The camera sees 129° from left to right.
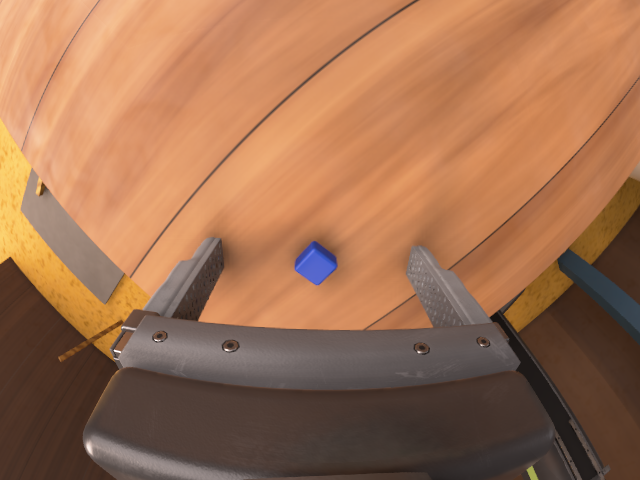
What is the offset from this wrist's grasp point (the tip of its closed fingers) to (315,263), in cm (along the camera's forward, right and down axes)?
(-1.2, -0.1, 0.3)

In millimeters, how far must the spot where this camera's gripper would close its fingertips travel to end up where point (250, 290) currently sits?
48

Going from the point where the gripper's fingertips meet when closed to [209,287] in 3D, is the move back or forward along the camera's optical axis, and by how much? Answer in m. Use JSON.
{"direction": "back", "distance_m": 0.029}

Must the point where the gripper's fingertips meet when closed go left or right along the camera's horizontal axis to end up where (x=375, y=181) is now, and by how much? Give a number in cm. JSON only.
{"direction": "right", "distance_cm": 3.1}

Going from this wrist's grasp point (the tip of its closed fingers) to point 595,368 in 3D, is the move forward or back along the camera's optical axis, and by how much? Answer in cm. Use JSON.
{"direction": "forward", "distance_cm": 60.3}

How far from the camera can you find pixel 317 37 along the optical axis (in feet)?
0.37

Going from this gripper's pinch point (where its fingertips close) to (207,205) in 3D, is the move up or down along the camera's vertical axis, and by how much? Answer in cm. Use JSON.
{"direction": "up", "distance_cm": 2.9}

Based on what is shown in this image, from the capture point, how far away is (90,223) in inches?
5.87

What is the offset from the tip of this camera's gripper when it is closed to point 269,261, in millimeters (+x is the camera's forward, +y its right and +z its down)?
(0, -28, 3)

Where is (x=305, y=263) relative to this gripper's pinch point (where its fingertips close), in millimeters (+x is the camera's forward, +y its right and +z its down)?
(-12, -6, 3)

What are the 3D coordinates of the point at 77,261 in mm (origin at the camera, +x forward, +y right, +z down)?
(976, -1123, 100)

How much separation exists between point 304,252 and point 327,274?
0.057 ft

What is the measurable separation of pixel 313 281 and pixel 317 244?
0.068 ft

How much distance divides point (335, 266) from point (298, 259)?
0.83 inches

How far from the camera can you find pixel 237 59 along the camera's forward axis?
0.12m

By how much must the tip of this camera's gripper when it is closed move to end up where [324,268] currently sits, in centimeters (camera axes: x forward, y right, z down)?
(-1.1, 0.4, 0.6)

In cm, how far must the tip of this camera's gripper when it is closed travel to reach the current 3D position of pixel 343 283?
2.5

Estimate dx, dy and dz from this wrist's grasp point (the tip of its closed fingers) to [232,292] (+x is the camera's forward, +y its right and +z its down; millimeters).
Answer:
(9, -54, 24)

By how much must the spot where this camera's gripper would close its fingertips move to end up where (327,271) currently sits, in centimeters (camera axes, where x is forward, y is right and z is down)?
(-1.0, 0.6, 0.7)

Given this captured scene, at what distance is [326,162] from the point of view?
0.462 ft
